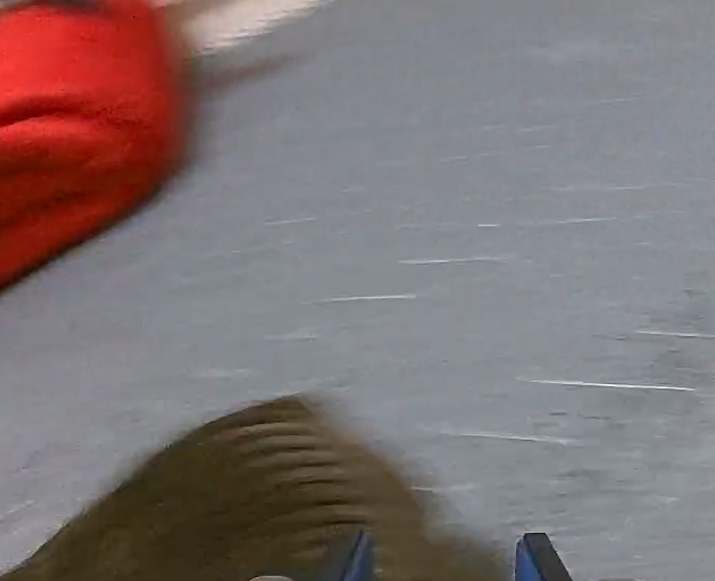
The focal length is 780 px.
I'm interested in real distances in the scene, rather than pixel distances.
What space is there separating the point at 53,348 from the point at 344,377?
0.357m

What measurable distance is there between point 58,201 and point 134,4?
40.6 centimetres

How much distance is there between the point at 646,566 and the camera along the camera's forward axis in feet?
0.815

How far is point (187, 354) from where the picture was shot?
529mm

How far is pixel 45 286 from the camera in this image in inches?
32.39

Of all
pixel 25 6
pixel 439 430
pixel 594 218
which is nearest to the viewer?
pixel 439 430

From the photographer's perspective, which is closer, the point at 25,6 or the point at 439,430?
the point at 439,430

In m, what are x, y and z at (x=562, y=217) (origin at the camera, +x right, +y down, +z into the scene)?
(0.118, -0.044, 0.445)

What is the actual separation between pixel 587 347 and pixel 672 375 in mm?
48

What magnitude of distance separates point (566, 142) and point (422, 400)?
22.9cm

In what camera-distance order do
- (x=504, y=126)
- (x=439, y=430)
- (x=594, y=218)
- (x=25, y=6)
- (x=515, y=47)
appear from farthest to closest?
(x=25, y=6)
(x=515, y=47)
(x=504, y=126)
(x=594, y=218)
(x=439, y=430)

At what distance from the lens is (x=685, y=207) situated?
15.59 inches

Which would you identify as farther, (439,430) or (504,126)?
(504,126)

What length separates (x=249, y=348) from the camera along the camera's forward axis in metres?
0.495

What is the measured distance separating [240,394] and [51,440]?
0.574 ft

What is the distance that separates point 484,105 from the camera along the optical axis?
0.620m

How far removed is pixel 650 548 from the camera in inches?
9.98

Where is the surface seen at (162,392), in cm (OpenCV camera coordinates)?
(-12.9, 6.4, 50.4)

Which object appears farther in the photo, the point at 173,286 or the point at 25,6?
the point at 25,6

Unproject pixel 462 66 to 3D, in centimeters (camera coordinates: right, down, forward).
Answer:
(9.5, -21.4, 72.3)

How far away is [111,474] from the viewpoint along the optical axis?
0.460m

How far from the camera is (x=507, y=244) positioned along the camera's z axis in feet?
1.471

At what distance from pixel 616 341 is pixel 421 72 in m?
0.479
